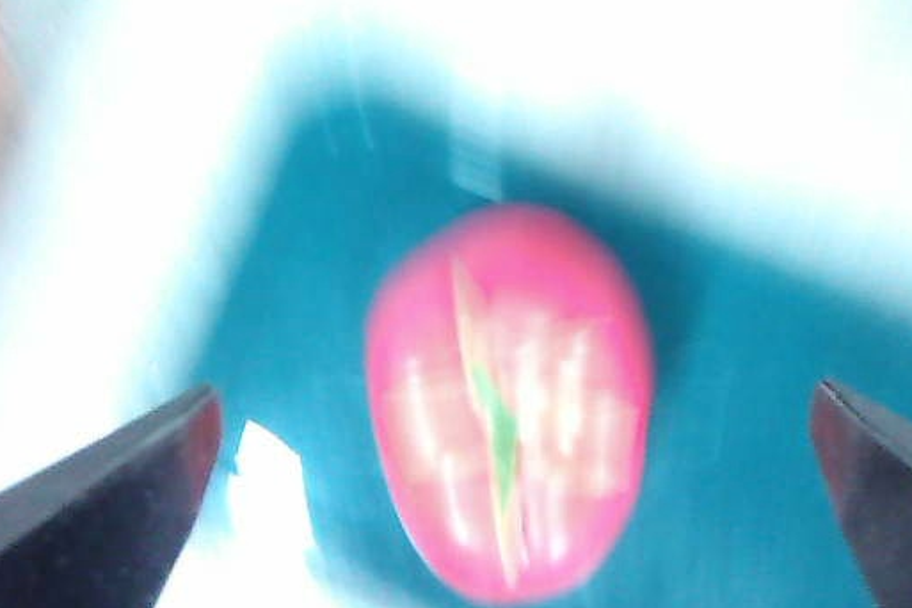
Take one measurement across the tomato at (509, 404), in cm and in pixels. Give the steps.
True size ~ 7.4 cm
Endpoints: (372, 424), (653, 384)
Size in pixels = sqrt((653 - 372)**2 + (424 - 384)**2) = 284 px
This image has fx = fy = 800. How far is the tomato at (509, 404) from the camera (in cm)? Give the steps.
Distance = focal length * true size / size in pixels = 800 * 7.4 / 284 = 20.8 cm
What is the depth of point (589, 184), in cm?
25.5
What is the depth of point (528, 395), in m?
0.196
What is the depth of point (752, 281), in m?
0.252
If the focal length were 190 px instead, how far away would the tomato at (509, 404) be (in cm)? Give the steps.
Distance = focal length * true size / size in pixels = 190 * 7.4 / 284 = 5.0 cm
